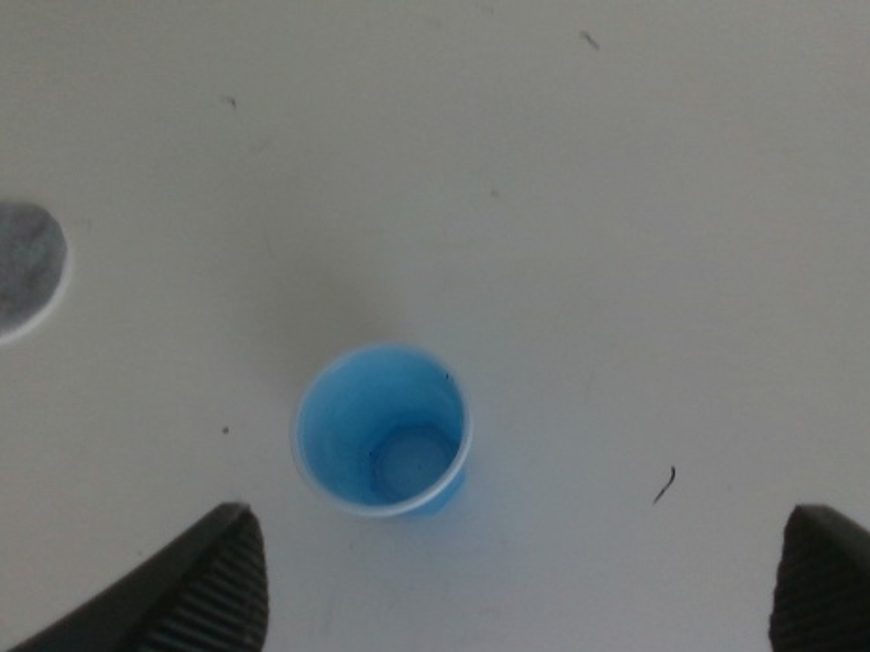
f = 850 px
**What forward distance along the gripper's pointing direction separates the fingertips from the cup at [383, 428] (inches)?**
10.6 inches

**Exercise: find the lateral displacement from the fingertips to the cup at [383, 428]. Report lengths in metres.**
0.053 metres left

